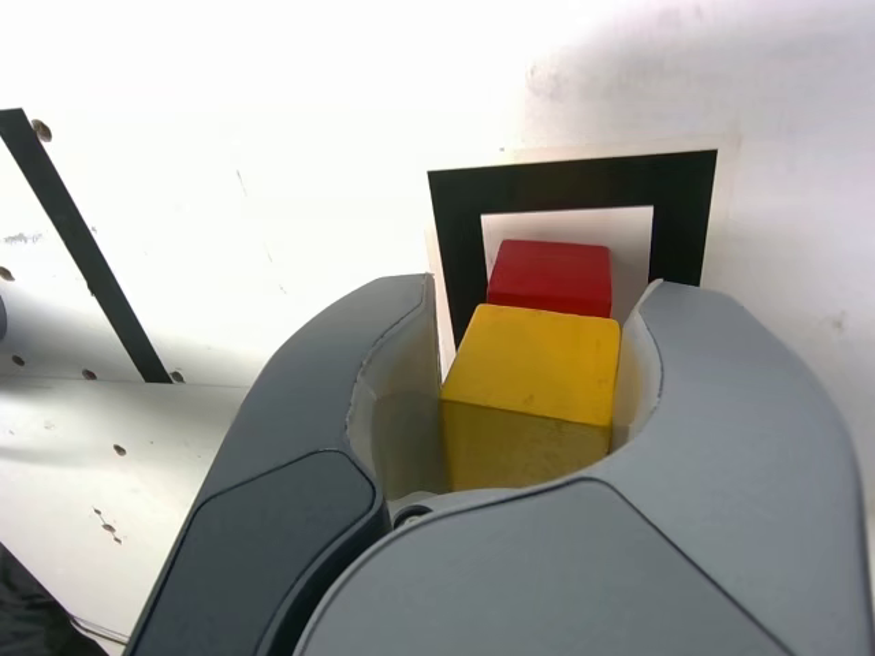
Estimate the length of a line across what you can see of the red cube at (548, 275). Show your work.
True span ~ 4.0 cm
Edges: (492, 269), (612, 282)
Span in pixels = sqrt((612 - 492)**2 + (282 - 269)**2) = 121 px
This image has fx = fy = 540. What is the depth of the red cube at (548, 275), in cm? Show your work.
Distance from the camera = focal length * true span / span in pixels = 540 * 4.0 / 121 = 17.9 cm
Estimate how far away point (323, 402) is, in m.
0.083
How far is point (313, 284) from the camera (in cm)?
23.9
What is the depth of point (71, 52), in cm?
20.4
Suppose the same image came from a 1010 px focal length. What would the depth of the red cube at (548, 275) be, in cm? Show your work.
Distance from the camera = focal length * true span / span in pixels = 1010 * 4.0 / 121 = 33.4 cm
